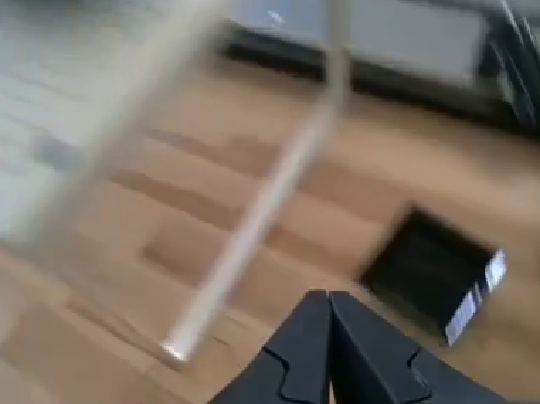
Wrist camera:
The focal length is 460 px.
Q1. What's the distance from my viewpoint to the black square mini plate near x=432, y=272 (centimetres)? Roughly is fine. Use a full sentence.
A1. The z-distance from the camera to the black square mini plate near x=432, y=272 is 28 centimetres.

Q2. Jaw opening for the black square mini plate near x=432, y=272 (centimetres)? Roughly is fine. Use a full sentence.
A2. The width of the black square mini plate near x=432, y=272 is 7 centimetres.

